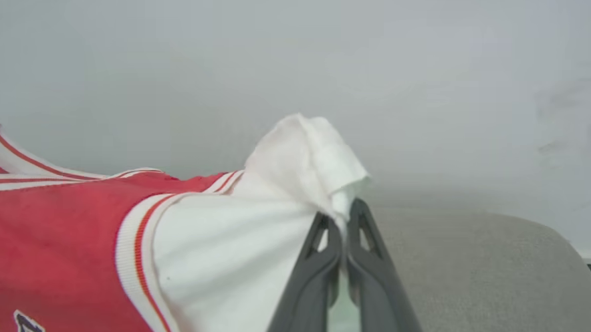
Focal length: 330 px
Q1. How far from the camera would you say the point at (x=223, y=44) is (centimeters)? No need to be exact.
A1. 50 cm

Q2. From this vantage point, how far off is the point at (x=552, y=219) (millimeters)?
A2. 621 mm

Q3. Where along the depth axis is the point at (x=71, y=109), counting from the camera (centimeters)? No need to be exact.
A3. 62 cm

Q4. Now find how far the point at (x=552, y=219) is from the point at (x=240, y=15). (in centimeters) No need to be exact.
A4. 71 cm

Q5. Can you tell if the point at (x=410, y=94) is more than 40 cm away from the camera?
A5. yes

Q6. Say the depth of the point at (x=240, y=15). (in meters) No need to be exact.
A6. 0.47 m

